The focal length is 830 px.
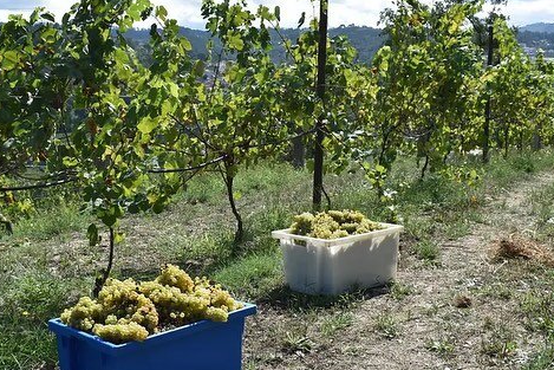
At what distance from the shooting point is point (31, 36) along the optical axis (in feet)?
15.7

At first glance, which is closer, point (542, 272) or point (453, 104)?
point (542, 272)

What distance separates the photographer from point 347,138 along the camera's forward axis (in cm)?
749

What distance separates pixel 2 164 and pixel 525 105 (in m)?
15.2

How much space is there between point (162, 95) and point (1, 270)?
2778 millimetres

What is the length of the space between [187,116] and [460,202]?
3.51 meters

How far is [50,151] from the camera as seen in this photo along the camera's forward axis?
4979 millimetres

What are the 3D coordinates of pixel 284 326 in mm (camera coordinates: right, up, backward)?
(41, -864, -5093)

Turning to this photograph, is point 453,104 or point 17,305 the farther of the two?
point 453,104

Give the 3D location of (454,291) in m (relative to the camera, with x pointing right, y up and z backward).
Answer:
(1.22, -0.73, -5.84)

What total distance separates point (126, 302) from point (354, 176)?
838cm

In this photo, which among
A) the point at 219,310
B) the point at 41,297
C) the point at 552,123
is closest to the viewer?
the point at 219,310

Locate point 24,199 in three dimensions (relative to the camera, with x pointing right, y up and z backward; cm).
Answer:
(-270, -15, -871)

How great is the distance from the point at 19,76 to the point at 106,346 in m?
1.87

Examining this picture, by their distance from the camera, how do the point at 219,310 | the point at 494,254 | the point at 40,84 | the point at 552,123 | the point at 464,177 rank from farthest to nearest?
the point at 552,123, the point at 464,177, the point at 494,254, the point at 40,84, the point at 219,310

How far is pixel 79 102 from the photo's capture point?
15.8 ft

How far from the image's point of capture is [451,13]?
1062 centimetres

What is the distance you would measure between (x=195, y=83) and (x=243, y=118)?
0.62m

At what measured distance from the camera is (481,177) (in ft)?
35.0

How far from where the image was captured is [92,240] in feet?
16.9

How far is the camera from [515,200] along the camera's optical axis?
9.85 m

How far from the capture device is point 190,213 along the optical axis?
9.23m

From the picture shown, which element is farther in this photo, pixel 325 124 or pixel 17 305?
pixel 325 124
